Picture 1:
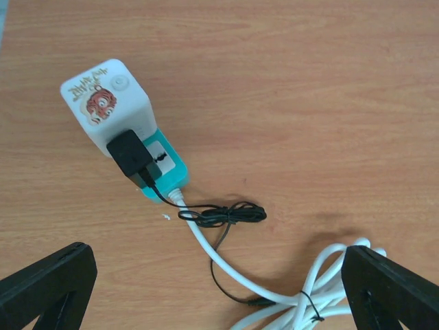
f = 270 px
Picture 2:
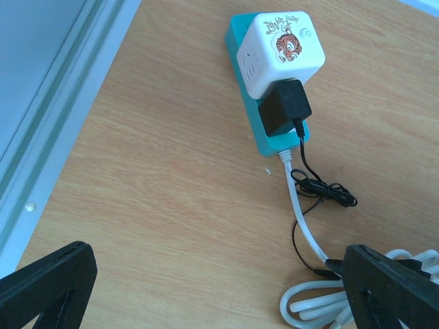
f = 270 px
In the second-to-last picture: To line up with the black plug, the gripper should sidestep left.
